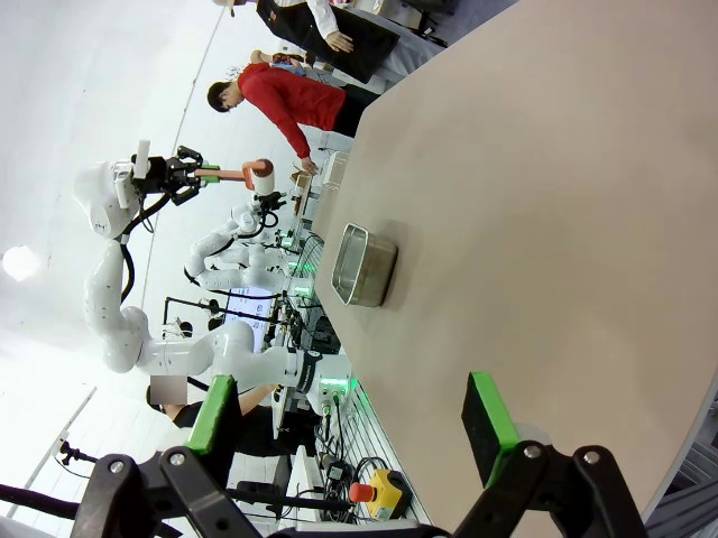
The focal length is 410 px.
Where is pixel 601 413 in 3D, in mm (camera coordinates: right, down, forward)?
(155, 89, 220)

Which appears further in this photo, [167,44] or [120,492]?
[167,44]

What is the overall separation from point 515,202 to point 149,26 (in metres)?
4.726

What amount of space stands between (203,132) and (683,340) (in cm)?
436.8

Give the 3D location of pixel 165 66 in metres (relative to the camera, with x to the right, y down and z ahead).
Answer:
(-2.090, -2.226, 3.549)

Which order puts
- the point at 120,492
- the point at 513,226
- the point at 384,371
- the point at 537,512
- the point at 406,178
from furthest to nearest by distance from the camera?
1. the point at 406,178
2. the point at 384,371
3. the point at 513,226
4. the point at 537,512
5. the point at 120,492

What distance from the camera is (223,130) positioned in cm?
386.3

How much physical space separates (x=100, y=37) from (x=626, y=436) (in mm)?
5169

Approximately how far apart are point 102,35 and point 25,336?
3.604m

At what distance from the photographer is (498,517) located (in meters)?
0.074

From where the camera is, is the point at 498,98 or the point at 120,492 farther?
the point at 498,98

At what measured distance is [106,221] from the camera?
2.502 ft

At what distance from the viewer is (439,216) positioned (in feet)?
1.735

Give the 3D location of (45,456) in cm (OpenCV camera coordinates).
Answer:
(-257.5, 146.8, 232.8)

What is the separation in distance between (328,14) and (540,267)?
68.20 inches

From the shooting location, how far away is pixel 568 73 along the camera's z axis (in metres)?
0.318

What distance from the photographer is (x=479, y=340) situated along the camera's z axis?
1.239ft

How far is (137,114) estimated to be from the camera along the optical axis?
11.848 feet

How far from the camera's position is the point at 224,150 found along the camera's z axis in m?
3.923

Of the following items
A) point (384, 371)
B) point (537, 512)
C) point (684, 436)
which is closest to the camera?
point (684, 436)

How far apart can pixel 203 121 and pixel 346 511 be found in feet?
13.114

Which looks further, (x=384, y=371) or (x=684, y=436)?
(x=384, y=371)

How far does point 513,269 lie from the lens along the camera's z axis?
35.4 centimetres
